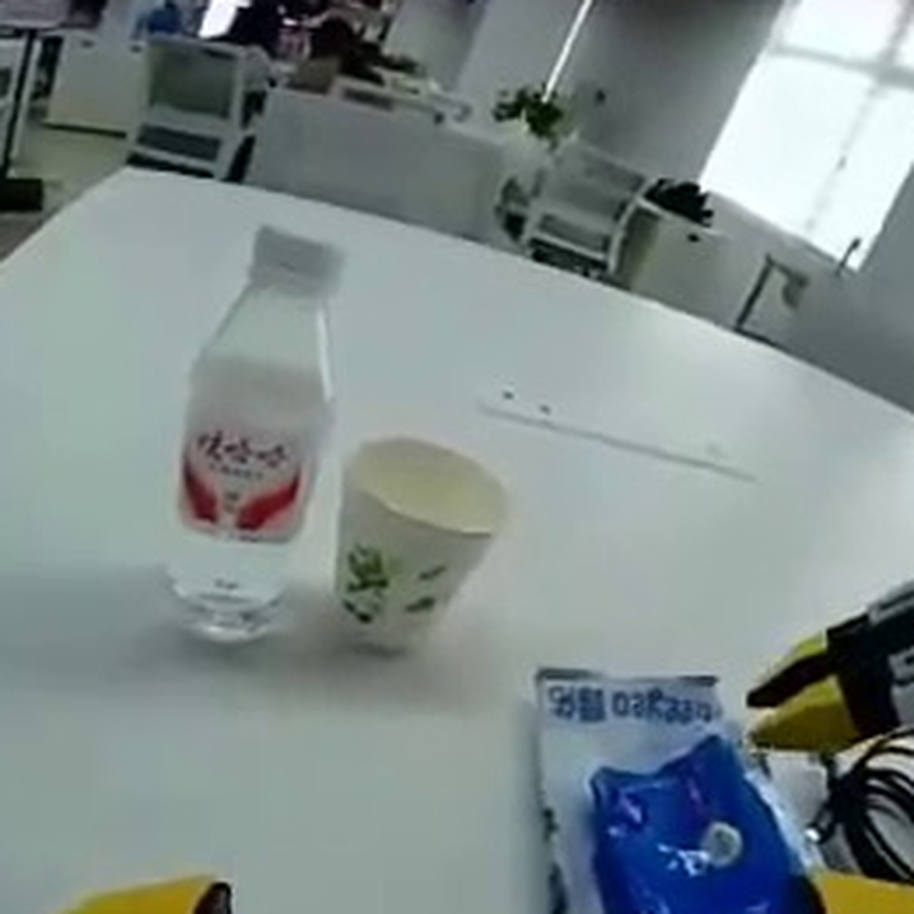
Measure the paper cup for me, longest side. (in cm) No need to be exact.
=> about 9 cm
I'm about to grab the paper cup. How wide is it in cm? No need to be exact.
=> about 6 cm
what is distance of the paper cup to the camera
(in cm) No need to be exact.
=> about 31 cm
